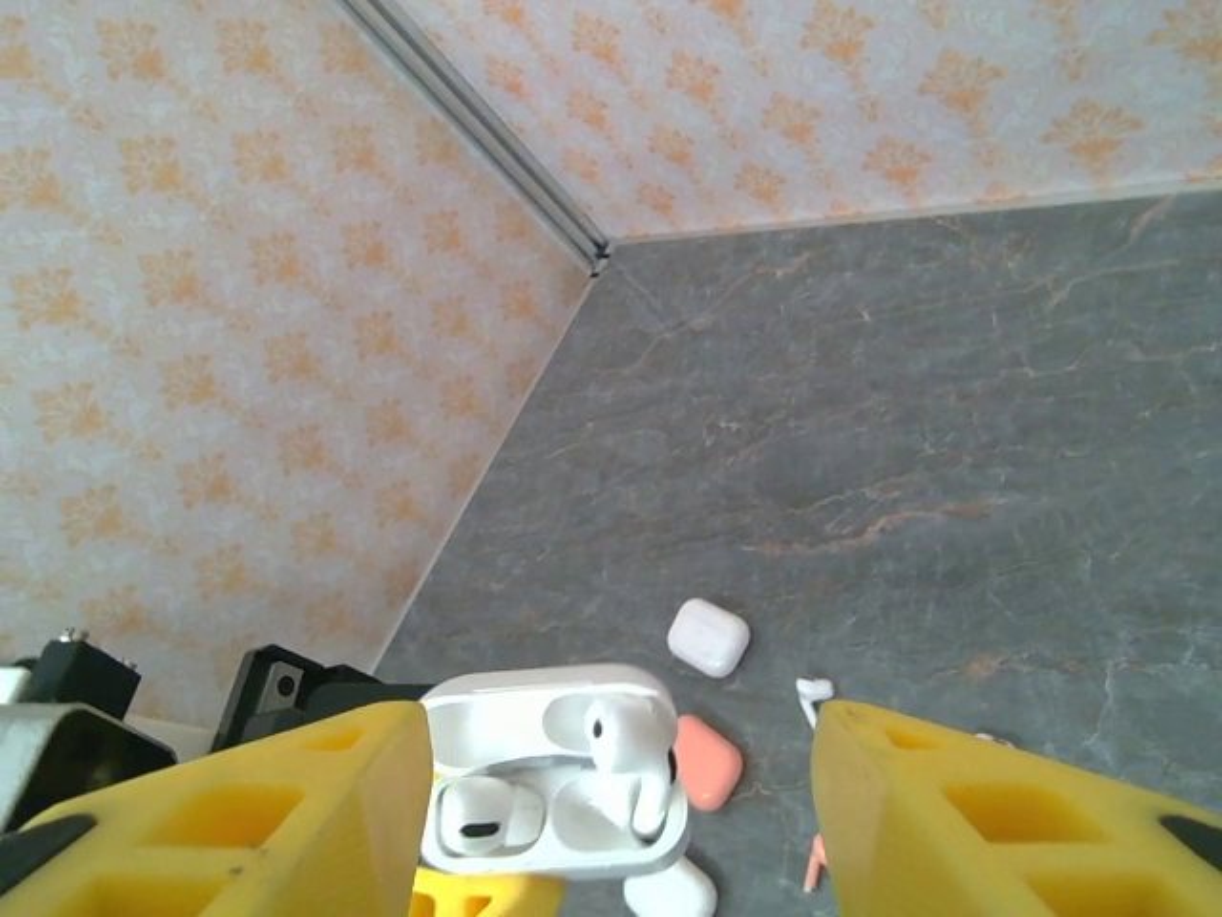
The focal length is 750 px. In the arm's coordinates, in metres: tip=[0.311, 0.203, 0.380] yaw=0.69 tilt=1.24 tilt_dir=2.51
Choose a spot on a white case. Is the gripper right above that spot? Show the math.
White case: at (707, 637)
Spot straight below the gripper: below the image
Offset right in the image ≈ -0.176 m
Offset up in the image ≈ 0.203 m
Image right, in the arm's axes = (cos(yaw), sin(yaw)) = (cos(0.69), sin(0.69)) = (0.771, 0.637)
Image up, in the arm's axes = (-sin(yaw), cos(yaw)) = (-0.637, 0.771)
Move = offset right × image right + offset up × image up = -0.176 × (0.771, 0.637) + 0.203 × (-0.637, 0.771) = (-0.265, 0.044) m
Target = tip + move = (0.311, 0.203) + (-0.265, 0.044) = (0.046, 0.247) m
Length of the move = √((-0.265)² + 0.044²) = 0.269 m
Lined up (within 0.02 m)? 0.269 ≥ 0.02, so no
